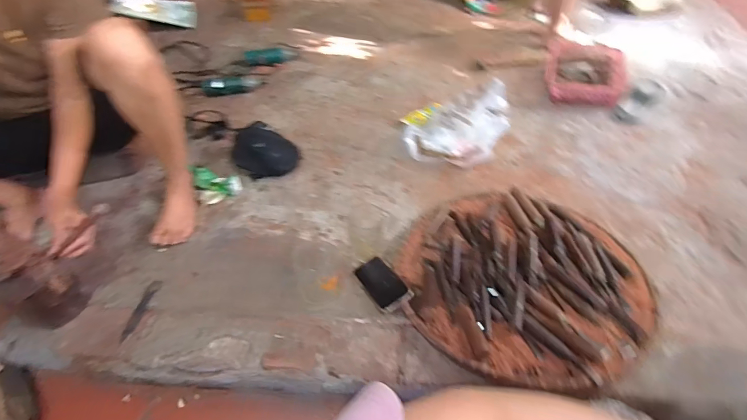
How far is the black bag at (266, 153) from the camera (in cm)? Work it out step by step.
Edge pixels: (236, 130), (294, 169)
Actual size ≈ 18.8 cm
Apparent size = √((294 - 236)² + (169 - 130)²) = 70 px
Focal length ≈ 410 px
Depth = focal length · actual size / apparent size = 410 · 18.8 / 70 = 110.1 cm
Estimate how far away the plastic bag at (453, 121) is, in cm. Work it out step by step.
Edge pixels: (409, 155), (509, 105)
Actual size ≈ 31.6 cm
Apparent size = √((509 - 409)² + (155 - 105)²) = 112 px
Depth = focal length · actual size / apparent size = 410 · 31.6 / 112 = 115.7 cm
